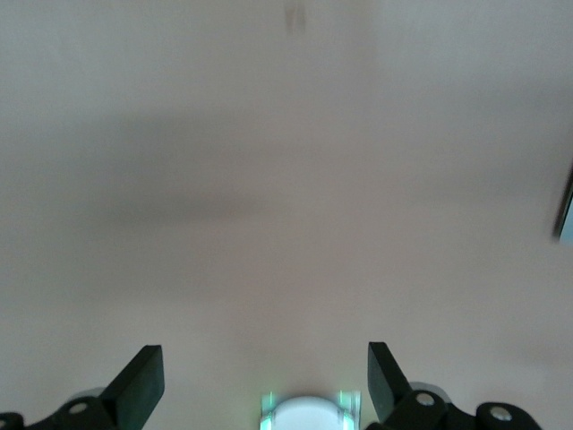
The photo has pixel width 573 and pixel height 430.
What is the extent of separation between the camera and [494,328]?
584 mm

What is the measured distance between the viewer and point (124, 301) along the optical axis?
0.567 m

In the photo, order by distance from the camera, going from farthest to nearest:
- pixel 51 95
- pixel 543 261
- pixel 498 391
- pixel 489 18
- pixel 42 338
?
pixel 498 391, pixel 42 338, pixel 543 261, pixel 51 95, pixel 489 18

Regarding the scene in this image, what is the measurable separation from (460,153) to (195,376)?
57.7 centimetres

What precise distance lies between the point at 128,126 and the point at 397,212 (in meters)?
0.388

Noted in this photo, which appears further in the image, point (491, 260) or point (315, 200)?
point (491, 260)

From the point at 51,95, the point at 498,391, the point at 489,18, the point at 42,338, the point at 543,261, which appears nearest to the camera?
the point at 489,18

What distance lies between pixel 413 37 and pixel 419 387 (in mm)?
554

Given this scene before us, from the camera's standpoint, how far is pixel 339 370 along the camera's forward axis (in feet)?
2.046

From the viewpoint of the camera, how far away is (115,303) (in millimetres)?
569

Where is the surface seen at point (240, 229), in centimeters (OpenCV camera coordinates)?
(-7.2, 1.6, 51.4)

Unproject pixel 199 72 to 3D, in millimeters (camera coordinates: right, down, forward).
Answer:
(-112, -182, 429)

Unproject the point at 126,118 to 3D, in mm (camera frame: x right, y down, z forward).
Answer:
(-213, -131, 452)

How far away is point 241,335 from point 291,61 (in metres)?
0.436

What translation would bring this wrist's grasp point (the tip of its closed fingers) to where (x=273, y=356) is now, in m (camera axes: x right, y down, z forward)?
(-0.018, 0.180, 0.447)

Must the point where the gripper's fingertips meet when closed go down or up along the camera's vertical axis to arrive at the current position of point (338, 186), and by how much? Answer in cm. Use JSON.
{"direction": "up", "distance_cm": 10.7}

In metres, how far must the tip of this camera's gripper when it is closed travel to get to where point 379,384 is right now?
0.056

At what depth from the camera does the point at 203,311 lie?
1.880 feet

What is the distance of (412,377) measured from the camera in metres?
0.629

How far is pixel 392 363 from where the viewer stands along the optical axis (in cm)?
12.8

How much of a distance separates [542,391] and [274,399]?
0.499 m

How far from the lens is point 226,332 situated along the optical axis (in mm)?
591

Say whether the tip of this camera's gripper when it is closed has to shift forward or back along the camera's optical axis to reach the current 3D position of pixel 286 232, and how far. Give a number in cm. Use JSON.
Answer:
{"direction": "forward", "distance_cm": 35.1}

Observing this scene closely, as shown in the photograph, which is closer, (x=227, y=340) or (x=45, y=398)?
(x=227, y=340)

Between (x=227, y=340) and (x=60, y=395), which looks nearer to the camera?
(x=227, y=340)

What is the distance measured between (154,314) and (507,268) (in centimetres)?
57.3

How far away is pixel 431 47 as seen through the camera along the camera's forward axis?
416 millimetres
